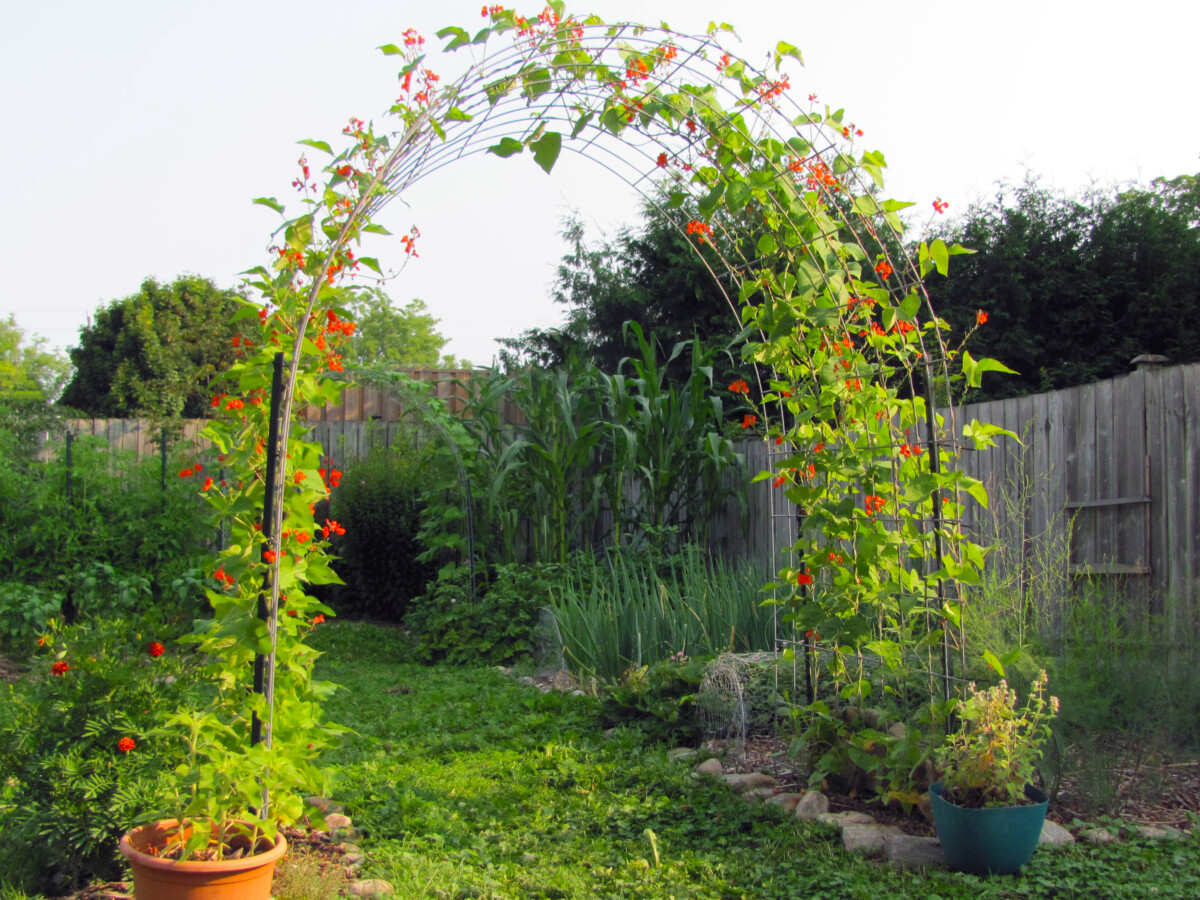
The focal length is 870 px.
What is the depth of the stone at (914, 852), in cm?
237.1
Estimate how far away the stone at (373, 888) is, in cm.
215.0
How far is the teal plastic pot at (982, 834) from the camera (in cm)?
222.3
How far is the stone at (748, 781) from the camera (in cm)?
297.9
